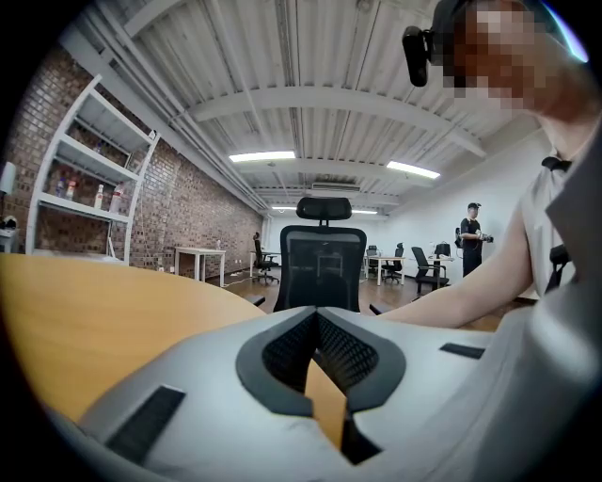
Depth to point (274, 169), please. ~300.6 cm
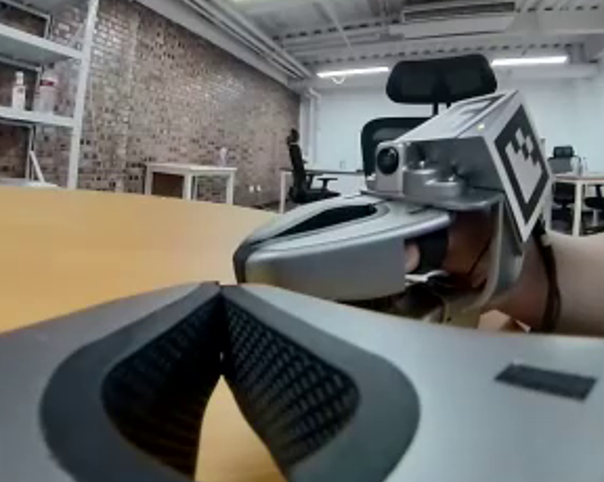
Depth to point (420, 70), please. ~98.1 cm
